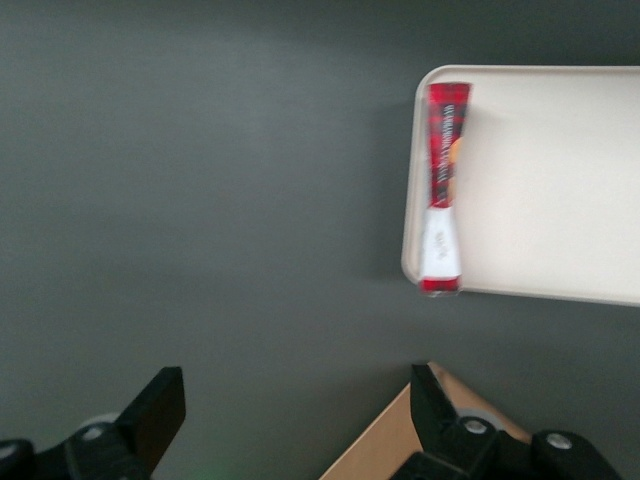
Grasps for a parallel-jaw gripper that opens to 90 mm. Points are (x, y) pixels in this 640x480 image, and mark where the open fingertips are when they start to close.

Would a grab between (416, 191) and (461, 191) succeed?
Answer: Yes

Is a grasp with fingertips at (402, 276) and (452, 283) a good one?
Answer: No

